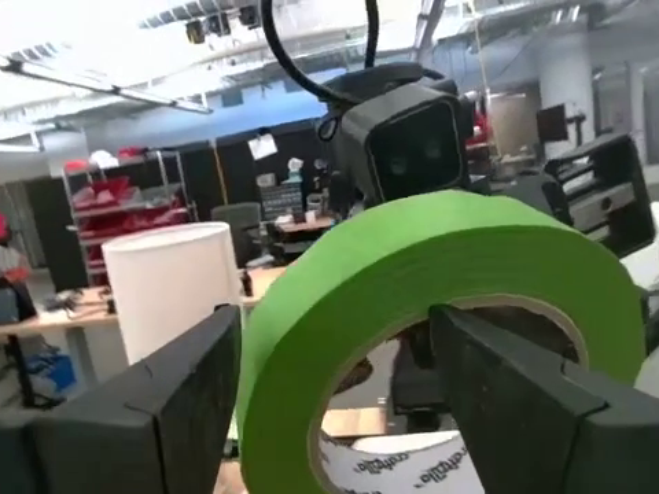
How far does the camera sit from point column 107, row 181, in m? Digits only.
4.820
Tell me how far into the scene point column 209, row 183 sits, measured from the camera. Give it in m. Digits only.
4.881
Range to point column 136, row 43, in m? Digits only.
3.974
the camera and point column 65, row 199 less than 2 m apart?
No
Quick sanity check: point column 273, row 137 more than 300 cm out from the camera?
Yes
